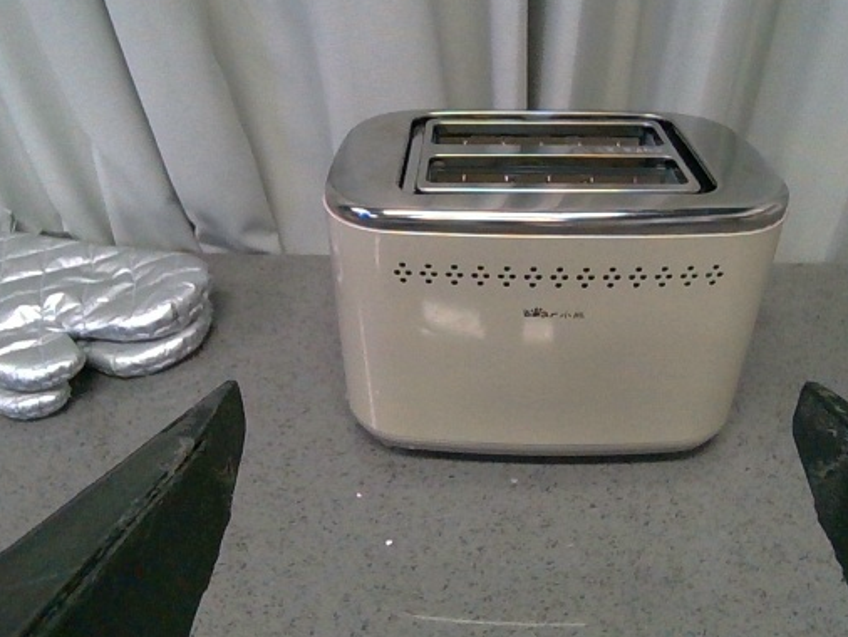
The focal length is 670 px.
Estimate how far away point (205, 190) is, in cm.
58.9
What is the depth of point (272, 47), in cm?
57.0
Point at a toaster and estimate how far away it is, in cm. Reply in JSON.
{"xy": [553, 274], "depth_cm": 33.8}
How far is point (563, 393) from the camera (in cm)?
38.0
